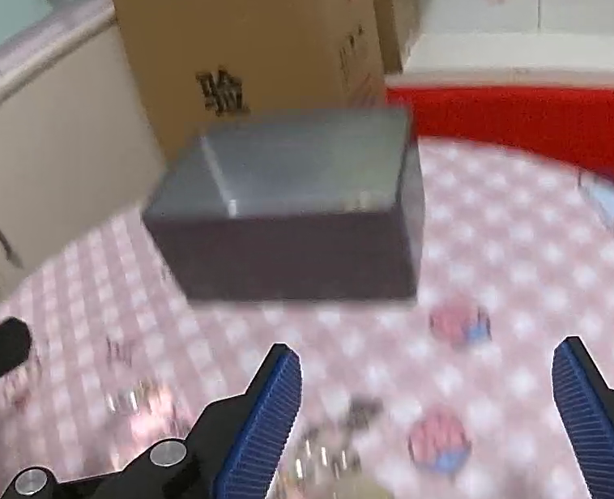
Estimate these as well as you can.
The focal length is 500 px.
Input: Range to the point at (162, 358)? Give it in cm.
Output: approximately 28 cm
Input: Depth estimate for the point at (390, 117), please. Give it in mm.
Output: approximately 282 mm
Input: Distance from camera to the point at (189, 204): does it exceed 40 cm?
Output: no
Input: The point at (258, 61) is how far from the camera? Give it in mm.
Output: approximately 874 mm
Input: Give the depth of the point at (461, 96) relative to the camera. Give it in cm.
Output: approximately 116 cm
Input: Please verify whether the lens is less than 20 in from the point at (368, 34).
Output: no
